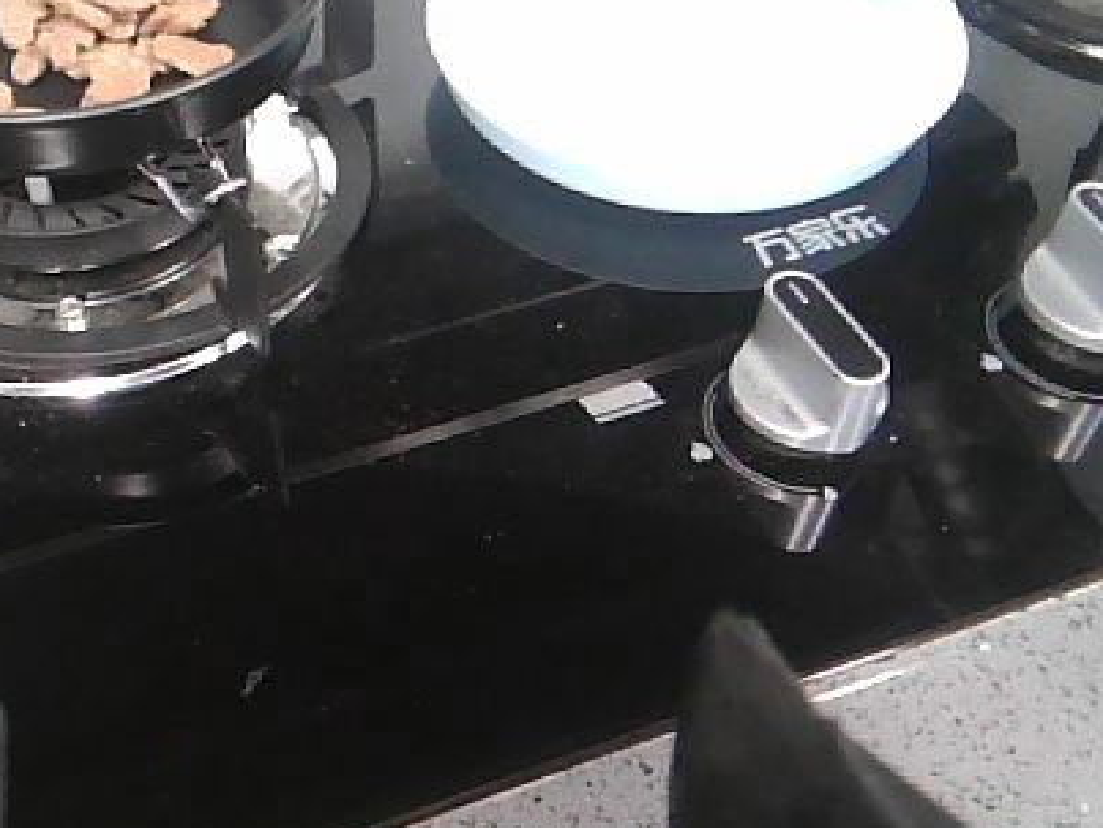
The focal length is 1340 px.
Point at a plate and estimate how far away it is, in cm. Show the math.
Pixel: (672, 47)
Edges: (432, 49), (967, 49)
Size in pixels = 967 - 432 = 535 px
Real size ≈ 18.4 cm
Depth = focal length * real size / size in pixels = 1340 * 18.4 / 535 = 46.1 cm
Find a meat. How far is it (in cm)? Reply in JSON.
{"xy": [83, 20], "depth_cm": 38.8}
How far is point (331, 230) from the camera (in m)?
0.43
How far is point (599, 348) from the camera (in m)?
0.40
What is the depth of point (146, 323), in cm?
39.3
